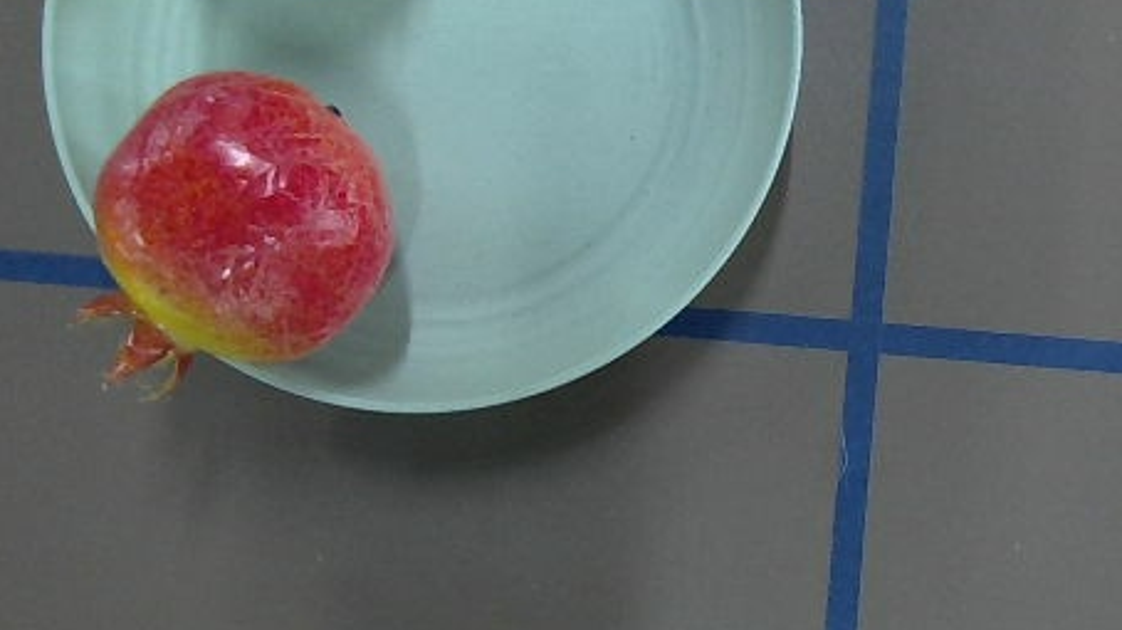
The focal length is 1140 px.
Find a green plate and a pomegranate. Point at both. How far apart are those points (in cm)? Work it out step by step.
Green plate: at (562, 43), depth: about 37.3 cm
Pomegranate: at (243, 216), depth: about 29.6 cm
Difference in the image plane: about 9.9 cm
Depth difference = 37.3 - 29.6 = 7.7 cm
Total distance = sqrt(difference in the image plane^2 + depth difference^2) = sqrt(9.9^2 + 7.7^2) = 12.5 cm
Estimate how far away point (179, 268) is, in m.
0.296
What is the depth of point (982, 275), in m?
0.376
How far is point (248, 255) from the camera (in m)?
0.298
